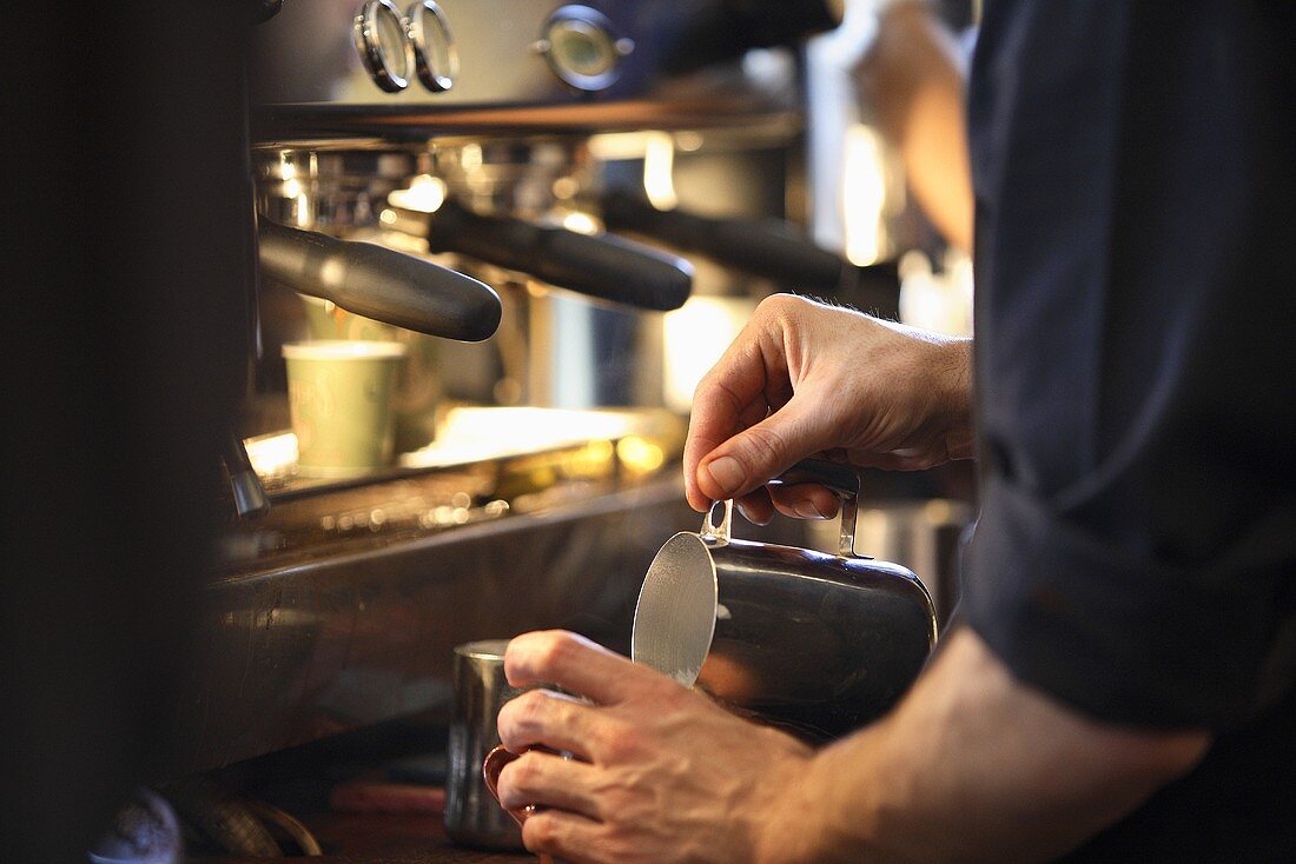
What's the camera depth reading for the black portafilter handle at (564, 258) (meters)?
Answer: 1.31
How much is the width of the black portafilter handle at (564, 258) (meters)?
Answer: 0.03
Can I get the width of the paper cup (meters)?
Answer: 0.08
